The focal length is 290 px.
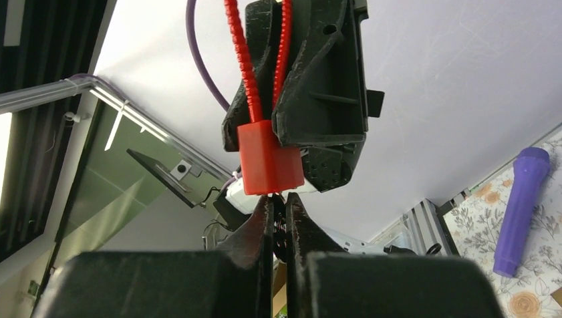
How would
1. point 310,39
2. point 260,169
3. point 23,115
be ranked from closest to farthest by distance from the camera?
1. point 260,169
2. point 310,39
3. point 23,115

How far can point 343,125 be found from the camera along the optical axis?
0.561 feet

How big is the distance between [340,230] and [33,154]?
10.071 feet

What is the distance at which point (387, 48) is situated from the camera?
610 millimetres

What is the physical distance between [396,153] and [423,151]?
6.1cm

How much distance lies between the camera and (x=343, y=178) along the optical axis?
0.31 metres

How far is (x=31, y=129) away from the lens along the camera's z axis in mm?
2488

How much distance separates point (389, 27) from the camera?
23.29 inches

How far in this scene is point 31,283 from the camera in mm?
3533

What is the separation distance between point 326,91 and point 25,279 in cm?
472.0

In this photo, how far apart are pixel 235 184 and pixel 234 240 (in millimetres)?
391

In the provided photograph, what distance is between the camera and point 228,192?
18.61 inches

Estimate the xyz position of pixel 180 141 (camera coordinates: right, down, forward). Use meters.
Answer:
(-0.283, -0.048, 0.817)

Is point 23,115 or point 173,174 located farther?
point 23,115

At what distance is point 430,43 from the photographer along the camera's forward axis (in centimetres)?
58.8

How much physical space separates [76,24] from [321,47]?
267.3cm

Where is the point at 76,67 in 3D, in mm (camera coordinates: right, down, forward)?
(-1622, -728, 2283)

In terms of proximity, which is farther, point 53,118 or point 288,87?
point 53,118

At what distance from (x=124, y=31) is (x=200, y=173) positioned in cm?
40.8

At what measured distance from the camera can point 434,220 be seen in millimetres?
664

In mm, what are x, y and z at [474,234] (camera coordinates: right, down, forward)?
(369, 144, 544)

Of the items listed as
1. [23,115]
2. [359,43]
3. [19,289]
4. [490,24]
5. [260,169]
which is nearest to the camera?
[260,169]

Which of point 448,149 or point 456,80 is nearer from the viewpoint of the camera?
point 456,80
